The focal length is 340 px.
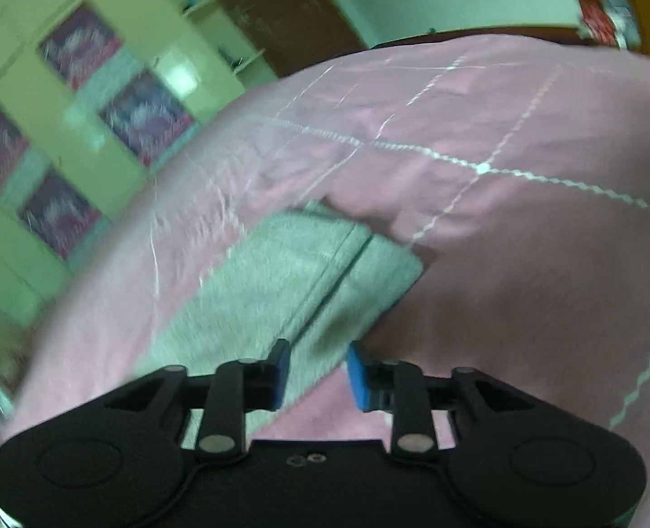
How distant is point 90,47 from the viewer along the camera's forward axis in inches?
47.87

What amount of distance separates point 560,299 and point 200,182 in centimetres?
60.6

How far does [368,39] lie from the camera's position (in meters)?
2.38

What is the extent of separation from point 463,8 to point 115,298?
7.498ft

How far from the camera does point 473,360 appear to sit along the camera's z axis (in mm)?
129

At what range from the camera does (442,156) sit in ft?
0.76

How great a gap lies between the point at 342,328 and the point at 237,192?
1.028 ft

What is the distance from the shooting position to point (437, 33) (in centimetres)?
185.9

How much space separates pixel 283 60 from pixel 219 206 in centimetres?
226.2

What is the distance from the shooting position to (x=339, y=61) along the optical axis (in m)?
0.61

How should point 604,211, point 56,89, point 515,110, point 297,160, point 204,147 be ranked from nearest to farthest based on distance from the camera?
1. point 604,211
2. point 515,110
3. point 297,160
4. point 204,147
5. point 56,89

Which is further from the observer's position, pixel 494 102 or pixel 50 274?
pixel 50 274

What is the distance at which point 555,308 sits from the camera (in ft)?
0.40

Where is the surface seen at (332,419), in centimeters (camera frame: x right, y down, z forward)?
(0.3, 7.2, 14.5)

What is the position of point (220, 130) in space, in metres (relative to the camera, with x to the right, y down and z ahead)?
(-0.286, -0.367, 0.849)

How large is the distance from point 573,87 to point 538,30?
187.7cm

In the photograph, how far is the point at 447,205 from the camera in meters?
0.20

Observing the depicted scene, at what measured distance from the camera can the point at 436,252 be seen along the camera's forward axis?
0.589 ft

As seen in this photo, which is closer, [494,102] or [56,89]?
[494,102]

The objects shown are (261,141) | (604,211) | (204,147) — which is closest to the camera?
(604,211)

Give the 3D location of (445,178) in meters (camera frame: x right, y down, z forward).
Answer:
(0.082, -0.058, 0.213)
